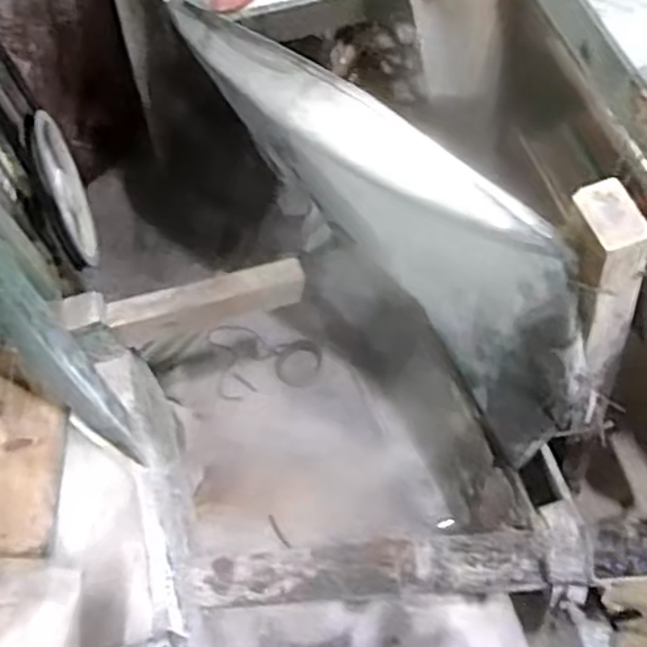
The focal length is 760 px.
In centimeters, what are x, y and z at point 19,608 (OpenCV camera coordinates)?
(-35.2, 32.7, 90.9)

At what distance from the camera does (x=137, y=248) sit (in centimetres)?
169.2

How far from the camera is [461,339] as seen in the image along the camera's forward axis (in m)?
1.16

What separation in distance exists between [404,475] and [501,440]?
285 millimetres

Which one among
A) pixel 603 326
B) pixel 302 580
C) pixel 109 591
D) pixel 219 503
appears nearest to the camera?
pixel 603 326

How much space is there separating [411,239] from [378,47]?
33.56 inches

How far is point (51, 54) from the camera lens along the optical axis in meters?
1.33

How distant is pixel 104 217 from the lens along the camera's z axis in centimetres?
165.3

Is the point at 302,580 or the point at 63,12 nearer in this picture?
the point at 302,580

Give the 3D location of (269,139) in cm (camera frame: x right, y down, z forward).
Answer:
(-8.4, -29.0, 116.8)

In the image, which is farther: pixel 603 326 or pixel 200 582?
pixel 200 582

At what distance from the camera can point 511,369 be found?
39.26 inches

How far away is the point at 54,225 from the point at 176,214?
820 mm

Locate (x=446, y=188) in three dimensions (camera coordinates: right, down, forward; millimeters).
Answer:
(141, -156, 851)

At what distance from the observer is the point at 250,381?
4.806 feet

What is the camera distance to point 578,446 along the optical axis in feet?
3.70

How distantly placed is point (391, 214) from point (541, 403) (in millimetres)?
337

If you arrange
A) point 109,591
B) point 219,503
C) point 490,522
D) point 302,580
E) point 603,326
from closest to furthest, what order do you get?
1. point 603,326
2. point 109,591
3. point 302,580
4. point 490,522
5. point 219,503

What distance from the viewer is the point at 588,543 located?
94.5 cm

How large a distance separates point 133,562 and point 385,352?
616mm

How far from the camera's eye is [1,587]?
3.006ft

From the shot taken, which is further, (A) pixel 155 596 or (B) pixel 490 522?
(B) pixel 490 522

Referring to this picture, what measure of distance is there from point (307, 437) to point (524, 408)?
48.8 centimetres
